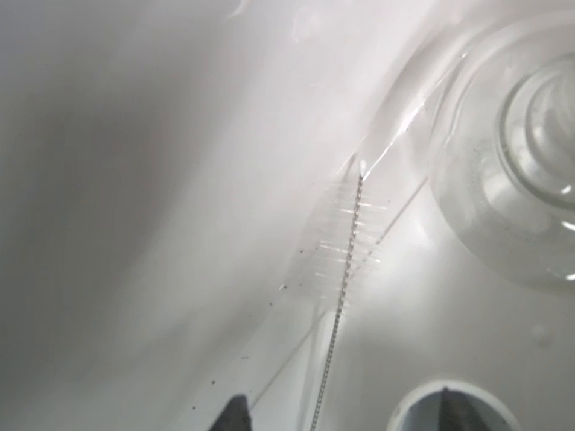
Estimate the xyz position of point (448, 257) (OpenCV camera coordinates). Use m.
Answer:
(0.065, 0.016, 0.157)

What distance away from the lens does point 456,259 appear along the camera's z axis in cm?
15.6

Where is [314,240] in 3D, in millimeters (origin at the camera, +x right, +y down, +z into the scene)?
(13, 10, 177)

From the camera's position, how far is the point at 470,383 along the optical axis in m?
0.151

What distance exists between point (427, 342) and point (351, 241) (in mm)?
48

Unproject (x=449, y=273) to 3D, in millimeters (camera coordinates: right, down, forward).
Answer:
(65, 22, 156)

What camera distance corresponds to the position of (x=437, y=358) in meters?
0.156

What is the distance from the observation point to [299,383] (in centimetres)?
17.6

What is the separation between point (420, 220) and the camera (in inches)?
6.35

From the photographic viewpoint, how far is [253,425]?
18.2cm

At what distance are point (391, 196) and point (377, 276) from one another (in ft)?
0.105

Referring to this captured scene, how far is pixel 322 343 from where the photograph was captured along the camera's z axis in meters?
0.173

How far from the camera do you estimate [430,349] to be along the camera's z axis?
0.157 m

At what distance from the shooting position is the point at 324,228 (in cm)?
17.6
